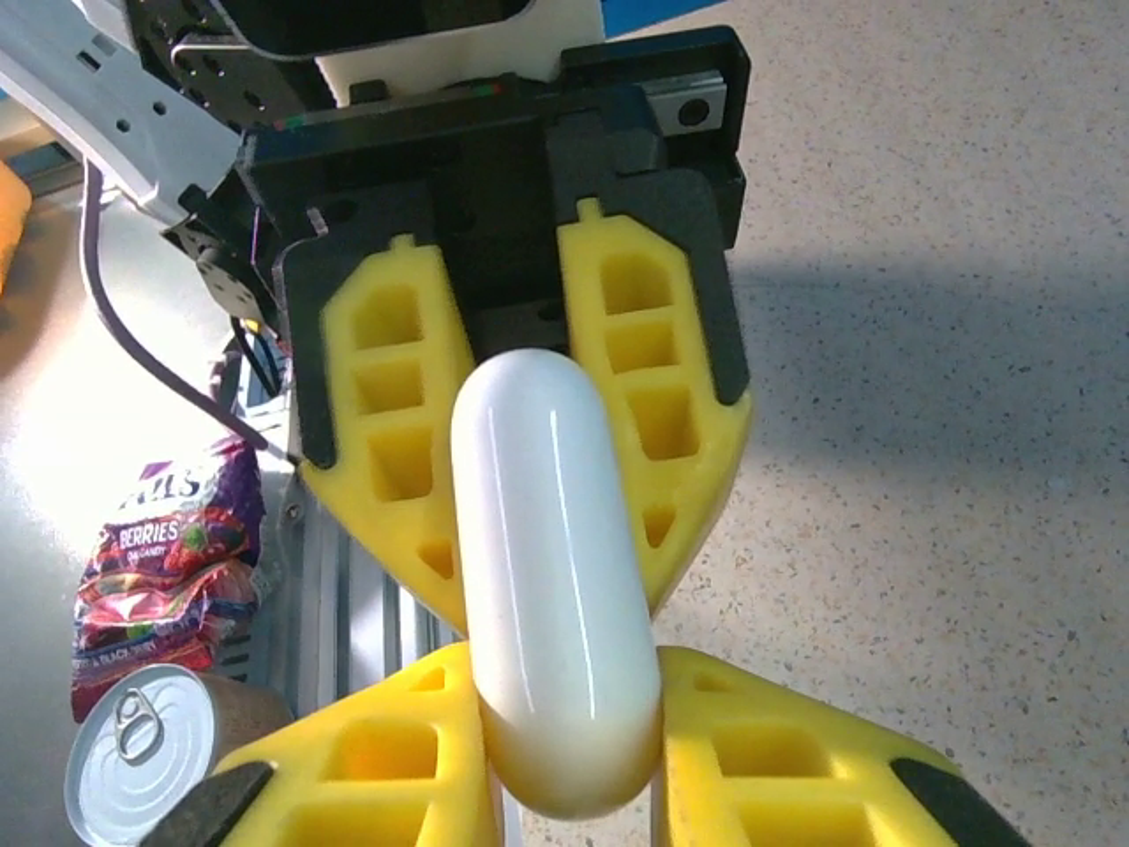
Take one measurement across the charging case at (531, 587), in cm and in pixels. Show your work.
Real span ≈ 2.1 cm
Opposite edges: (466, 600), (637, 567)
Apparent span = √((637 − 466)² + (600 − 567)²) = 174 px
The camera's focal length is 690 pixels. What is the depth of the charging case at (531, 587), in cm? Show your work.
Distance = focal length × real span / apparent span = 690 × 2.1 / 174 = 8.3 cm
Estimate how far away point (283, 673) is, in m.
0.375
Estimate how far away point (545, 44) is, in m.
0.128
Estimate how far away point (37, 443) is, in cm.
51.6
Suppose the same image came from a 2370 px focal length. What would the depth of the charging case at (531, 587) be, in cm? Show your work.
Distance = focal length × real span / apparent span = 2370 × 2.1 / 174 = 28.6 cm
